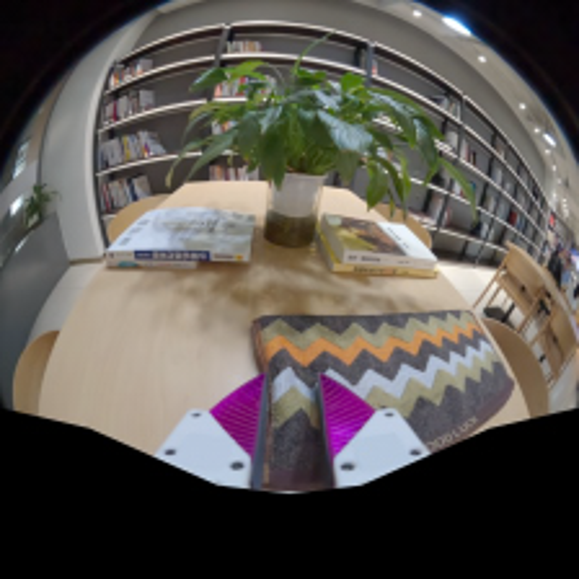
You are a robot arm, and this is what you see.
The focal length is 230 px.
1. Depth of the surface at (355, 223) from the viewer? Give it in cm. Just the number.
42.2
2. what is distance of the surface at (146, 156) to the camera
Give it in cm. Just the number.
125.7
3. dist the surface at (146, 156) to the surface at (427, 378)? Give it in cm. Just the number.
200.9
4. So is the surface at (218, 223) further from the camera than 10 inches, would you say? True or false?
true
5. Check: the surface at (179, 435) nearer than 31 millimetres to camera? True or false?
false
